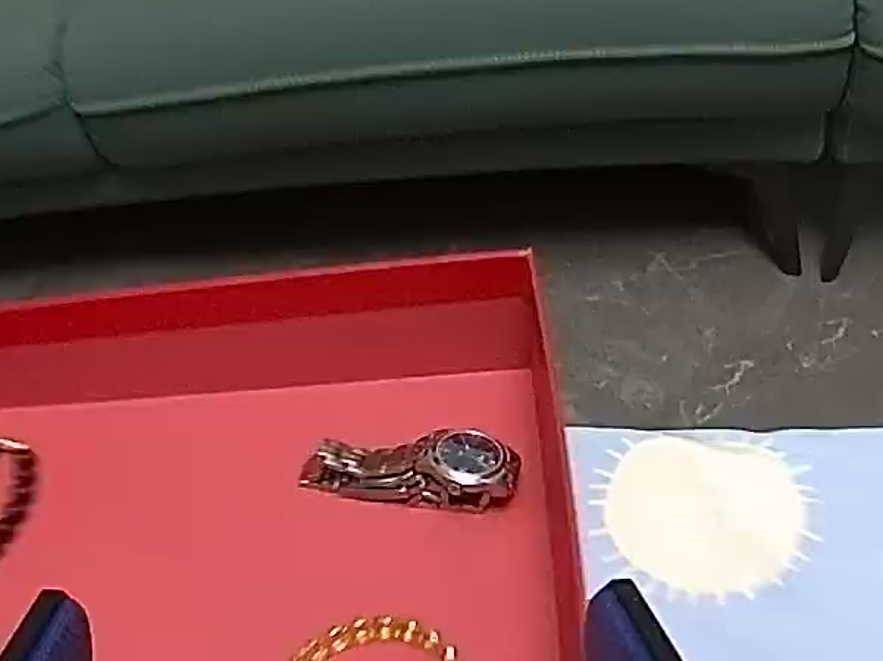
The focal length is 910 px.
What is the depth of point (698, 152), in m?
0.761
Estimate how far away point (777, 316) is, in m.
0.834
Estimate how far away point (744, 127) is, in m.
0.732
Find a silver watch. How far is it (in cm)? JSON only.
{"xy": [417, 467], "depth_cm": 26.5}
